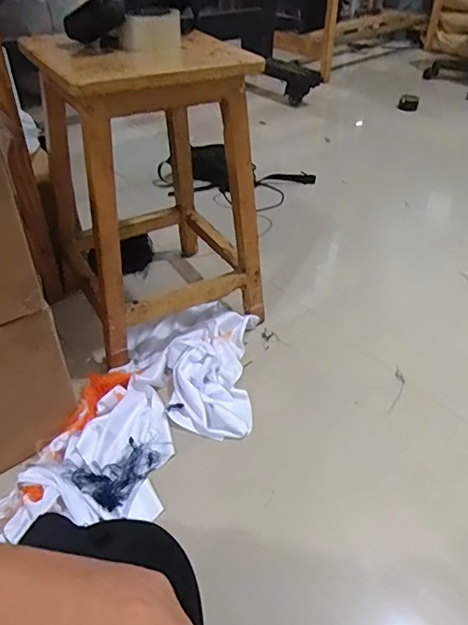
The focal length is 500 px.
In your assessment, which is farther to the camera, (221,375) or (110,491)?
(221,375)

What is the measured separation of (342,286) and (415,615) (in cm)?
67.7

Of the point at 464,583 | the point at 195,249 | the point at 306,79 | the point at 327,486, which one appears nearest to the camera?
the point at 464,583

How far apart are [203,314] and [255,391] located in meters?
0.217

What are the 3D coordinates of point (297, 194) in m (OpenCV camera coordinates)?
(0.195, -0.362, 1.527)

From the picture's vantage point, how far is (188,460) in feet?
2.581

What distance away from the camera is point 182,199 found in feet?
3.643

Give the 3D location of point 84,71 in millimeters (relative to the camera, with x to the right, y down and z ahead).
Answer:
(-205, -330, 685)

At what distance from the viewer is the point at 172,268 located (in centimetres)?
122.9

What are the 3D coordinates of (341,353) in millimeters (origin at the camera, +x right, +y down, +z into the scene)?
(209, 81, 970)

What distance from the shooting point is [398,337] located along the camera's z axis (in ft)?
3.278

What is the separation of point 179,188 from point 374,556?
2.584 ft

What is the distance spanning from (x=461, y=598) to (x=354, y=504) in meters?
0.174

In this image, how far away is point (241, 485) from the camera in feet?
2.466

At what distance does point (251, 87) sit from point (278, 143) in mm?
727

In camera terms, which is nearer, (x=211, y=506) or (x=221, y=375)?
(x=211, y=506)

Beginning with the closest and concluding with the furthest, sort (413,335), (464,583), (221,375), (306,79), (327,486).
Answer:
(464,583) → (327,486) → (221,375) → (413,335) → (306,79)

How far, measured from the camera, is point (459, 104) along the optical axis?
2075mm

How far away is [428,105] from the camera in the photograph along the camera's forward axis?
209.5 centimetres

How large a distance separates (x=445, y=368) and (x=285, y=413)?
342 millimetres

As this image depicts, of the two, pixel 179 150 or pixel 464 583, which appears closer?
pixel 464 583

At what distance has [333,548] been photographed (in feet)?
2.277

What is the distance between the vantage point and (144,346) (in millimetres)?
969
